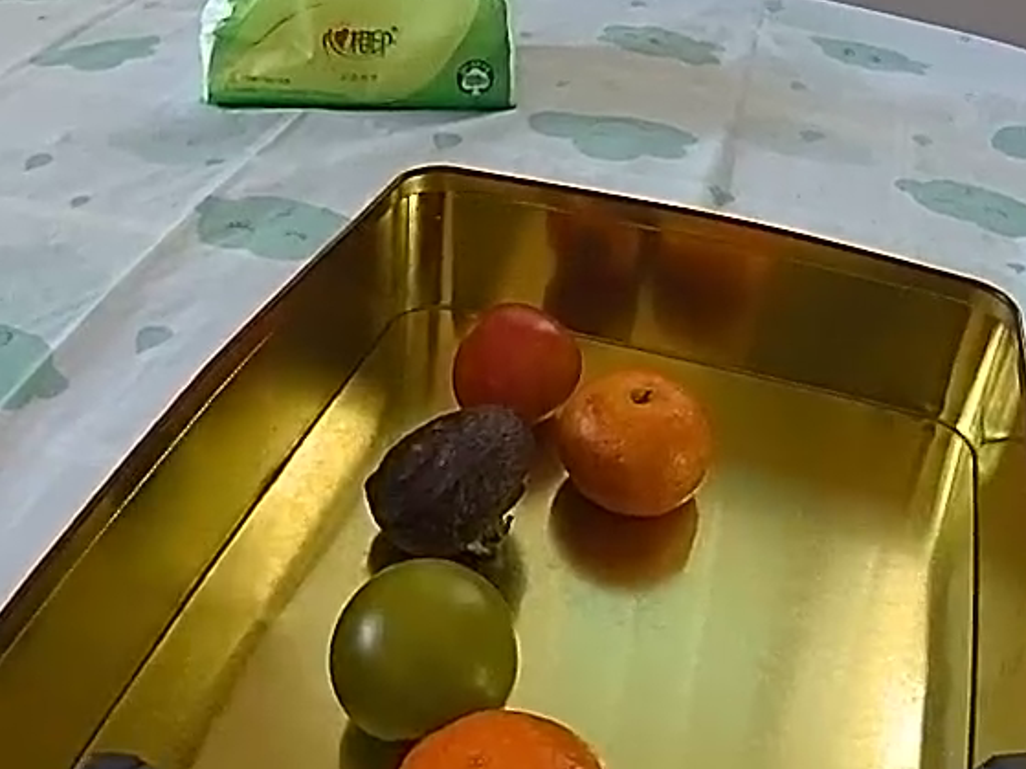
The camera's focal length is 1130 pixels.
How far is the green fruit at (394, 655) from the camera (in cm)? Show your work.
True size: about 3.6 cm
Edge pixels: (331, 680), (509, 610)
Size in the image = sqrt((509 - 331)^2 + (680 - 610)^2) = 191 px
Depth = focal length * true size / size in the image = 1130 * 3.6 / 191 = 21.3 cm
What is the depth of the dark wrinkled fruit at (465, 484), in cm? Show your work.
True size: about 3.1 cm
Edge pixels: (390, 452), (512, 505)
Size in the image = sqrt((512 - 390)^2 + (505 - 452)^2) = 133 px
Depth = focal length * true size / size in the image = 1130 * 3.1 / 133 = 26.3 cm
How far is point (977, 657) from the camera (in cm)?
24.5
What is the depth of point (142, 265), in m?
0.35
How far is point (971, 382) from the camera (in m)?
0.30
